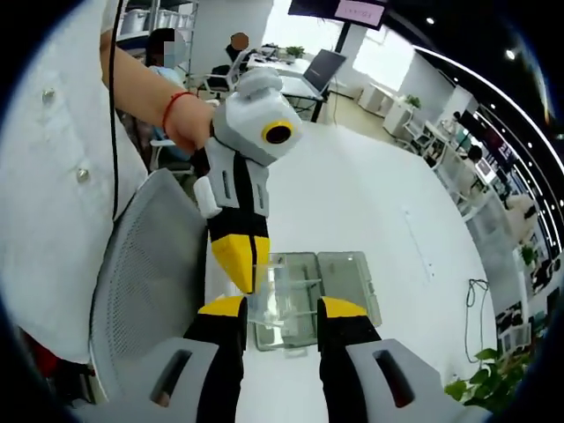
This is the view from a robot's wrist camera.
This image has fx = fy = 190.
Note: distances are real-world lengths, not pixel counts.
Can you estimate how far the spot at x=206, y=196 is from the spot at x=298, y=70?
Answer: 2.320m.
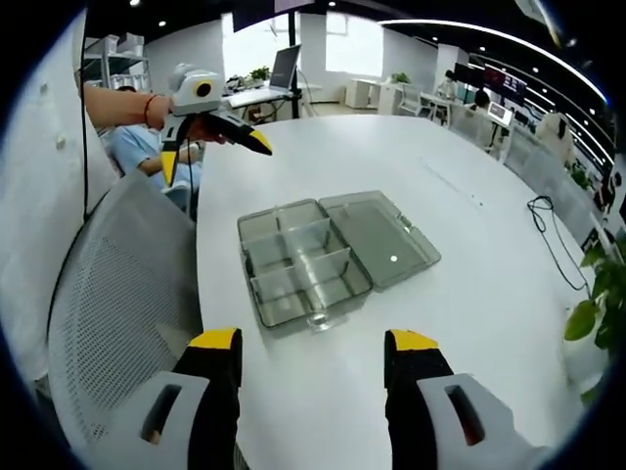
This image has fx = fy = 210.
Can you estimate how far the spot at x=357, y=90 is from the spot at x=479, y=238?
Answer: 4.735m.
